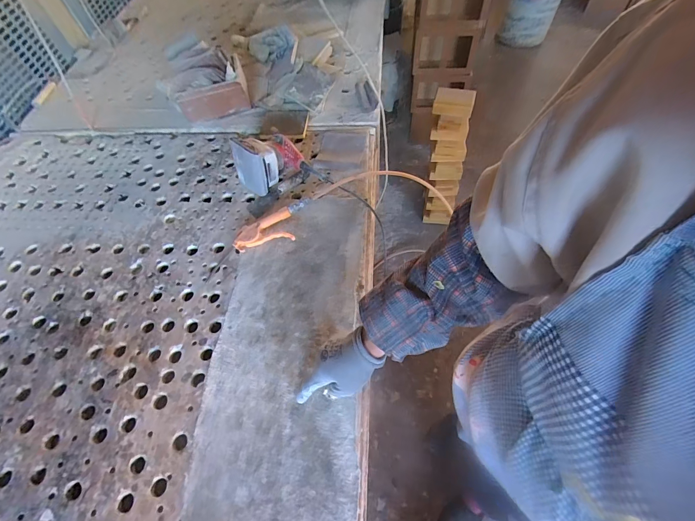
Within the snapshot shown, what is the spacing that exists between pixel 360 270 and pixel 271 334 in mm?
208

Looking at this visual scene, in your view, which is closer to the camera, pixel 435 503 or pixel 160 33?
pixel 435 503

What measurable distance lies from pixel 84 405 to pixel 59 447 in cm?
6.4

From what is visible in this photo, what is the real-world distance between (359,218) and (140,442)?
1.829ft

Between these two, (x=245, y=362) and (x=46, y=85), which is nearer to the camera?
(x=245, y=362)

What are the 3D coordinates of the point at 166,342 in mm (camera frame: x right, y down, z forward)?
(-336, 153, 610)

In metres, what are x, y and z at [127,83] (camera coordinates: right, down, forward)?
(-0.694, -0.559, 1.038)

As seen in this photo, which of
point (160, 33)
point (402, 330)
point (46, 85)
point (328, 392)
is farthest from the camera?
point (160, 33)

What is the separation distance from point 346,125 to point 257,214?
0.345 metres

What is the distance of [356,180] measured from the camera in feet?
2.464

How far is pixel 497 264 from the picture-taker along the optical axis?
303mm

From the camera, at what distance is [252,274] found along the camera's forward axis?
66.6 cm

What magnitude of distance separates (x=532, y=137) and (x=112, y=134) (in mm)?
1087

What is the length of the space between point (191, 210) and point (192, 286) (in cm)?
20.1

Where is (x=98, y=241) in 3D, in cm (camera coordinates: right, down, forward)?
(-55.8, -4.3, 73.7)

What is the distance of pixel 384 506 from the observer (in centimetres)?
107.4

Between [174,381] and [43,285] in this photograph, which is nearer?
[174,381]

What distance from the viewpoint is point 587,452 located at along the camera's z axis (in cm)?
26.9

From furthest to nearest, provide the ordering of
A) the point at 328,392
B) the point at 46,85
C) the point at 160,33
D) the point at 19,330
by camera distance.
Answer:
the point at 160,33
the point at 46,85
the point at 19,330
the point at 328,392

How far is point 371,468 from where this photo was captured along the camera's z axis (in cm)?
112.3

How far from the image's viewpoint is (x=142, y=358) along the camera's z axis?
1.957 ft

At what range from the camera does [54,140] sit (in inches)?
36.23

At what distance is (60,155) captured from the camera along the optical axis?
2.926ft
